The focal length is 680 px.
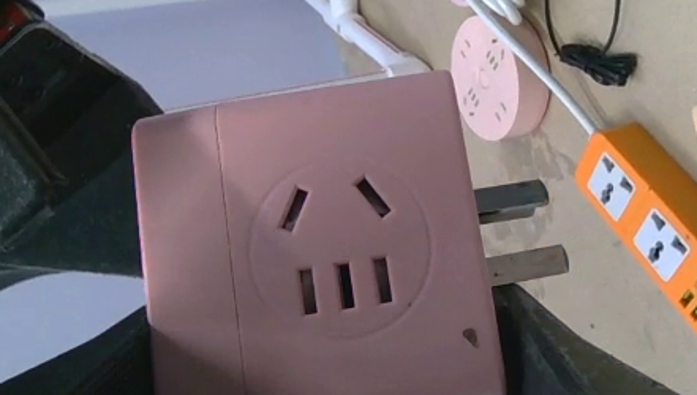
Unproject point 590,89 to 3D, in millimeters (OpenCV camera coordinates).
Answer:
(170, -76, 465)

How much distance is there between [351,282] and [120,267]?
0.110m

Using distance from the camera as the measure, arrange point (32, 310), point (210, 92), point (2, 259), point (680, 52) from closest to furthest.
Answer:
point (2, 259)
point (680, 52)
point (32, 310)
point (210, 92)

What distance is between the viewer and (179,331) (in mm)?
113

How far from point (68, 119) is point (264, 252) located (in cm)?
12.2

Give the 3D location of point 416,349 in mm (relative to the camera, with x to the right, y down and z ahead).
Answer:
(11, 25, 110)

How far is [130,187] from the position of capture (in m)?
0.204

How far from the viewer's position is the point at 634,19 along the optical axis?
40.8 cm

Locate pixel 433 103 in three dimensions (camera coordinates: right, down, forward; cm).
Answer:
(1.5, -1.6, 11.7)

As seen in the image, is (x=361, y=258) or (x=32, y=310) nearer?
(x=361, y=258)

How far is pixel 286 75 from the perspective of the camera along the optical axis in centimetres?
95.0

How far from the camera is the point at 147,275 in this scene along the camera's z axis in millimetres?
115

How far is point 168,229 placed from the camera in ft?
0.380

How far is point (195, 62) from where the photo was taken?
3.057 feet

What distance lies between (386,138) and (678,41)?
0.333m

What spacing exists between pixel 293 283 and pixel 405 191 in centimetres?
2.4

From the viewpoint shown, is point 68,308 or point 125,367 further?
point 68,308

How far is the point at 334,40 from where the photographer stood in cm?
98.7

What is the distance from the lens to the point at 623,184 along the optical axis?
0.410m

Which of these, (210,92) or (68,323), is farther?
(210,92)

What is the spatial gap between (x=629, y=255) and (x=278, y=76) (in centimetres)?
59.8

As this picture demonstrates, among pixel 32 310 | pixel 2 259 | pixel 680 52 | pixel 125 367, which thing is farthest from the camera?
pixel 32 310

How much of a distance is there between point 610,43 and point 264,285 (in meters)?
0.387
